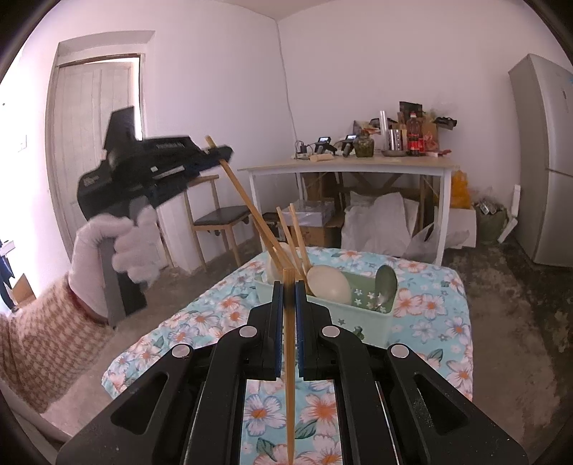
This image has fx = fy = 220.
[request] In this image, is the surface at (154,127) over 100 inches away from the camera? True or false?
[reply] False
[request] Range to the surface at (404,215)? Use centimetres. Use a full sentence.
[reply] The surface at (404,215) is at a depth of 132.7 centimetres.
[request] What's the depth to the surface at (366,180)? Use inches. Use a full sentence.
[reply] The camera sees the surface at (366,180) at a depth of 72.0 inches.
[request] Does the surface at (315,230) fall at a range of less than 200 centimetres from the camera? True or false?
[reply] True
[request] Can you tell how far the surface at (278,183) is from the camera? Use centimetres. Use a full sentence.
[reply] The camera is separated from the surface at (278,183) by 226.1 centimetres.
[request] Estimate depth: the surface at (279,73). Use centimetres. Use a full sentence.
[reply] Looking through the camera, the surface at (279,73) is about 201.5 centimetres away.
